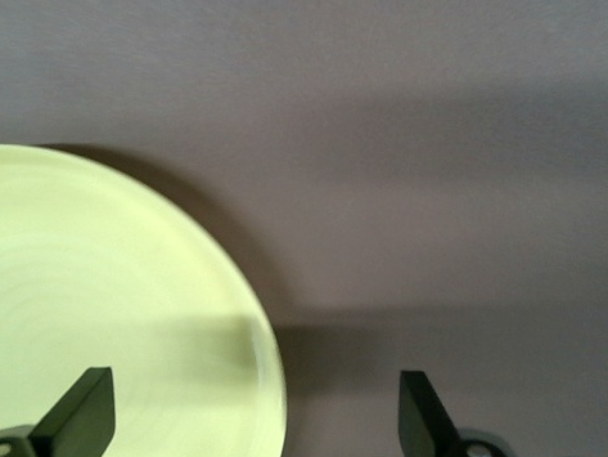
The yellow plate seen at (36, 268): nearer than 2 inches to the end effector's fingertips?
Options: No | Yes
Answer:
No
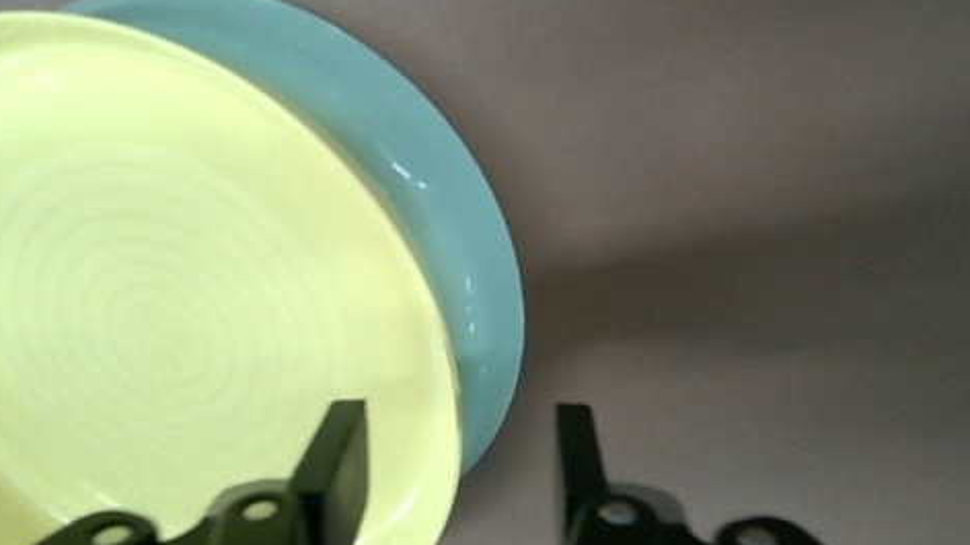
The yellow plate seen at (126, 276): nearer than 2.4 inches to the end effector's fingertips?
Options: Yes | No
Answer:
No
